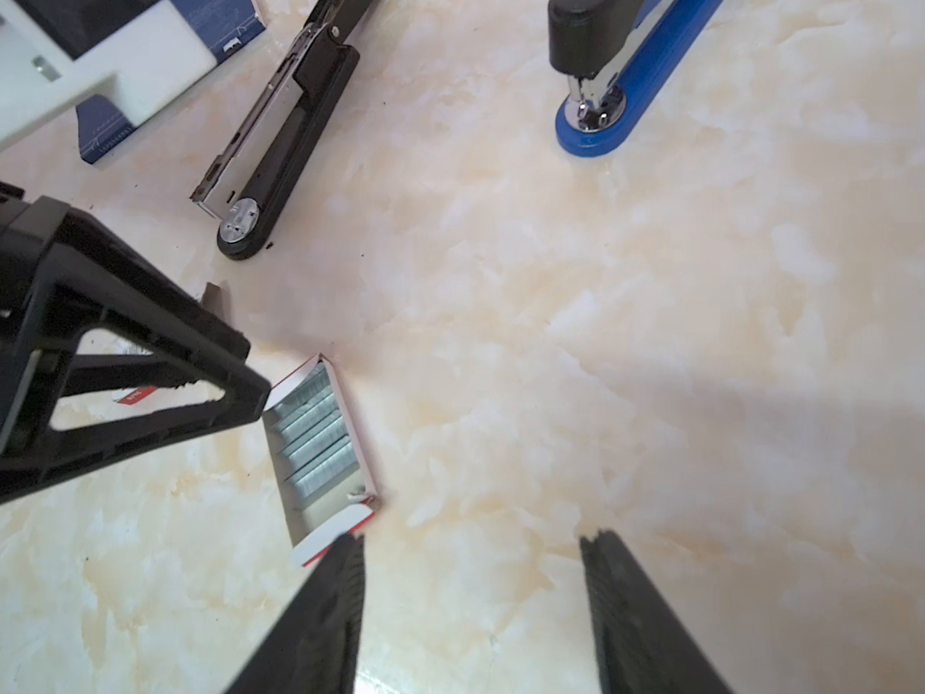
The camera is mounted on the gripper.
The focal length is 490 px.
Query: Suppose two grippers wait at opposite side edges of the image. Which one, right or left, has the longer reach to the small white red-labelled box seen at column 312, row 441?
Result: right
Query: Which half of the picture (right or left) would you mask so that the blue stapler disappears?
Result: right
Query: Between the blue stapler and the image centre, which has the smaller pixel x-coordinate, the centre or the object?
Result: the centre
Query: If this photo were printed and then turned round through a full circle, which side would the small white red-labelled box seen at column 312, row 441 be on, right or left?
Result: left
